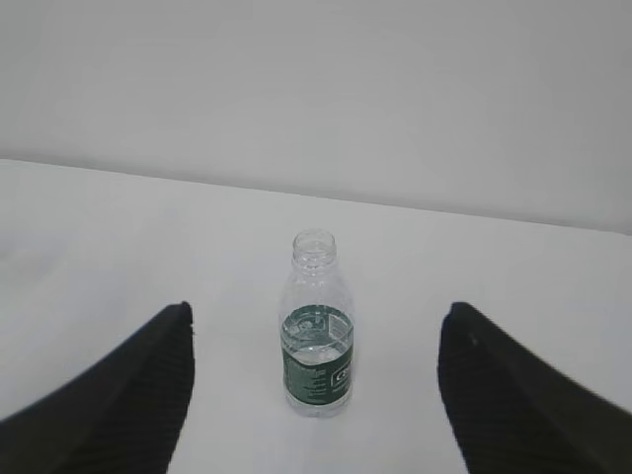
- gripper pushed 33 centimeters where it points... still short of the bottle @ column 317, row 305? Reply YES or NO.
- NO
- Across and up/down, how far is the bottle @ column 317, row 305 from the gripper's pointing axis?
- 0.6 centimeters to the right, then 12.7 centimeters down
